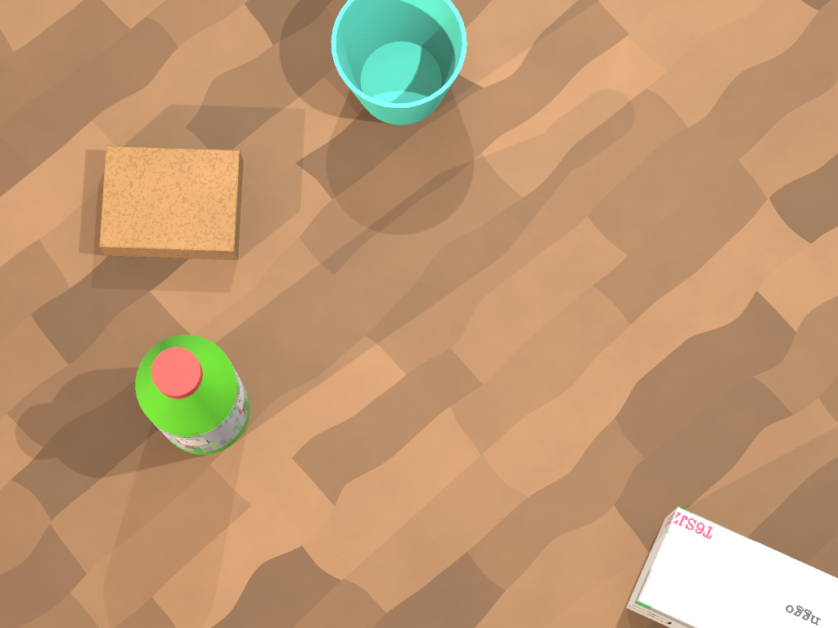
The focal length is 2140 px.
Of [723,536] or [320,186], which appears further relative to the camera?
[320,186]

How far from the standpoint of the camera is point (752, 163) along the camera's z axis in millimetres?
1491

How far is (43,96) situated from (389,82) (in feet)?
0.80

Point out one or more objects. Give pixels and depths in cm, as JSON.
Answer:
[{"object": "box", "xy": [171, 203], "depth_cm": 145.8}, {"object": "bottle", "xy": [192, 394], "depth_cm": 132.0}]

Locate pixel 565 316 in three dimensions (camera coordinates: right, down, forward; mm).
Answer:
(101, 1, 1471)

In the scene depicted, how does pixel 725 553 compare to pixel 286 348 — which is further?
pixel 286 348

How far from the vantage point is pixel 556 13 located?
151.2 centimetres

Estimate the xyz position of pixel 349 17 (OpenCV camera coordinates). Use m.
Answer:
(-0.046, -0.198, 1.433)

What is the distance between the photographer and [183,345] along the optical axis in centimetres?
133.9

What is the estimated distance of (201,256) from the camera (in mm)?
1472

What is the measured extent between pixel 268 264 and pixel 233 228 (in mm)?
41

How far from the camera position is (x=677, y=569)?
4.457 ft

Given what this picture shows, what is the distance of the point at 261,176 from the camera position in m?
1.49

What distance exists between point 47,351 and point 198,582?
0.19m

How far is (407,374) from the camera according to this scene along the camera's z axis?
4.806 ft

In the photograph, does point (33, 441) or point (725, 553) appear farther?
point (33, 441)

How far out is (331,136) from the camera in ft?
4.91

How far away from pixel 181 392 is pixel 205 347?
5.3cm
